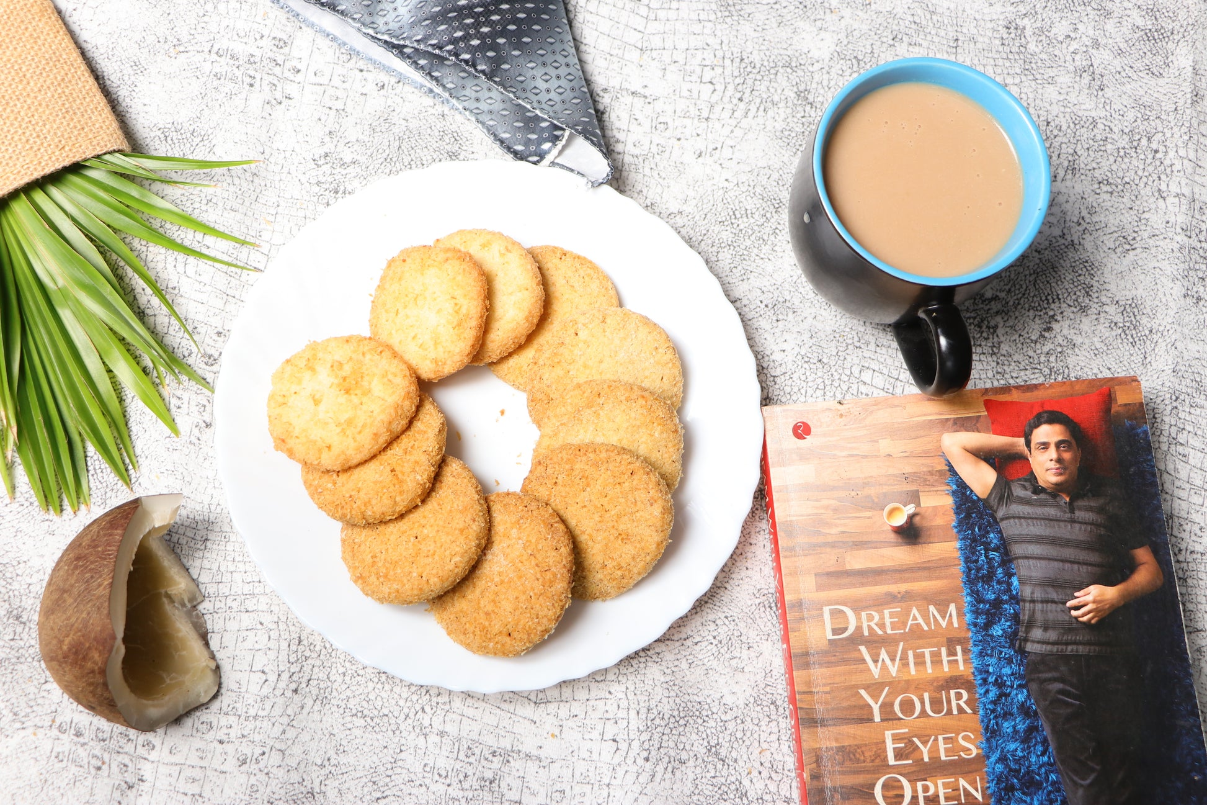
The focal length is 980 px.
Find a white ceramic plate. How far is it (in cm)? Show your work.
Location: (485, 413)
Edge pixels: (215, 413), (760, 417)
Size in pixels = √((760 - 215)² + (417 - 413)²) = 545 px
True size ≈ 20.6 cm
Distance = focal length · true size / size in pixels = 980 · 20.6 / 545 = 37.0 cm
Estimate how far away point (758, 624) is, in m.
0.387
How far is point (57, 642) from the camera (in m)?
0.345
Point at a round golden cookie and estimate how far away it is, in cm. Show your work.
Location: (512, 580)
Edge pixels: (477, 653), (547, 504)
Size in pixels = √((547 - 477)² + (653 - 504)²) = 165 px
True size ≈ 5.7 cm
Distance = focal length · true size / size in pixels = 980 · 5.7 / 165 = 33.9 cm
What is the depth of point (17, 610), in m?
0.383
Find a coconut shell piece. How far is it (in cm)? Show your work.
Location: (127, 620)
Edge pixels: (112, 509), (141, 729)
Size in pixels = √((141 - 112)² + (729 - 509)²) = 222 px
True size ≈ 8.0 cm
Distance = focal length · true size / size in pixels = 980 · 8.0 / 222 = 35.3 cm
